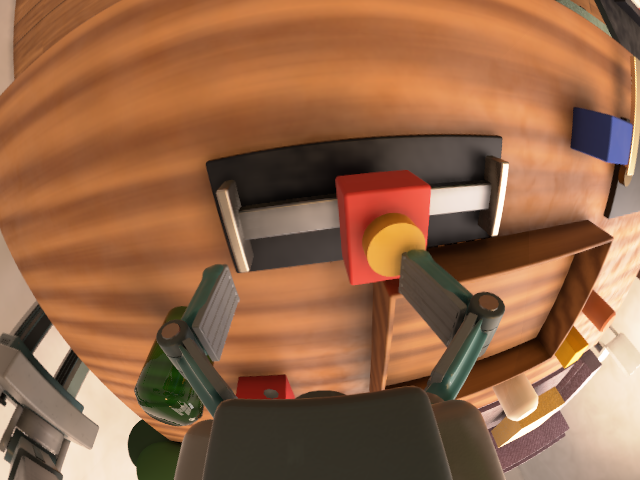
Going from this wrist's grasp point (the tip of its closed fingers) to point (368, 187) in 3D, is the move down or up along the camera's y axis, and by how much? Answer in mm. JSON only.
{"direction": "up", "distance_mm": 43}

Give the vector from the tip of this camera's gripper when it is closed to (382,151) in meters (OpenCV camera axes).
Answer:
(0.040, -0.075, 0.029)

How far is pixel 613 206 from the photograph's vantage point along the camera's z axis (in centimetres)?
19.7

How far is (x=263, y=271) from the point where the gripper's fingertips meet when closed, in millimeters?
90

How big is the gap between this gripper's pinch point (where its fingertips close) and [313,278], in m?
0.085

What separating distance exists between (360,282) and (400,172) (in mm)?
67

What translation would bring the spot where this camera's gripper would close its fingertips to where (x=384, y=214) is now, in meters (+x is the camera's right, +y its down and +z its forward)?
(0.030, -0.030, -0.008)

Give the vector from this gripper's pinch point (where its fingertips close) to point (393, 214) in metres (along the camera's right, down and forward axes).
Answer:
(0.034, -0.030, -0.009)

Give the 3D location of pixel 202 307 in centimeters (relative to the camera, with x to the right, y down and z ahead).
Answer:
(-4.9, 2.8, 10.2)

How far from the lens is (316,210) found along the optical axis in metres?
0.168

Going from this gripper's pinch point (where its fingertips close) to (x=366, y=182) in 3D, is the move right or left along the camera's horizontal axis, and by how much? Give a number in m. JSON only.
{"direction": "right", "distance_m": 0.023}

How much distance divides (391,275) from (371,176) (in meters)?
0.055

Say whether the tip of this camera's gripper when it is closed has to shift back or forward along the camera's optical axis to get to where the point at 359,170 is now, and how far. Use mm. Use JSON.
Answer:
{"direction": "forward", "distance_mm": 35}

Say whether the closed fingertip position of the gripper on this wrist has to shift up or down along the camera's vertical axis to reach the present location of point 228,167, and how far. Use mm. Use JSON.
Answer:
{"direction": "up", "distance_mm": 65}

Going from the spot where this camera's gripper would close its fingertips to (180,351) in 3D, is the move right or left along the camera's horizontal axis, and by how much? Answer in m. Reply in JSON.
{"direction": "left", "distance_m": 0.055}

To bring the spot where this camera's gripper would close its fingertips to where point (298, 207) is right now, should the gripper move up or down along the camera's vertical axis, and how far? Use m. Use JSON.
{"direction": "up", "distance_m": 0.038}

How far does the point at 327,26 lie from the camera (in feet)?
0.424

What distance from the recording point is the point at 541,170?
0.184 metres

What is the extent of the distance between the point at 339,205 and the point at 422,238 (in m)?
0.050

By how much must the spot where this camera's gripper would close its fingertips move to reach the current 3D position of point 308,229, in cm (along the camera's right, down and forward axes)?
(-0.9, -2.4, 3.9)
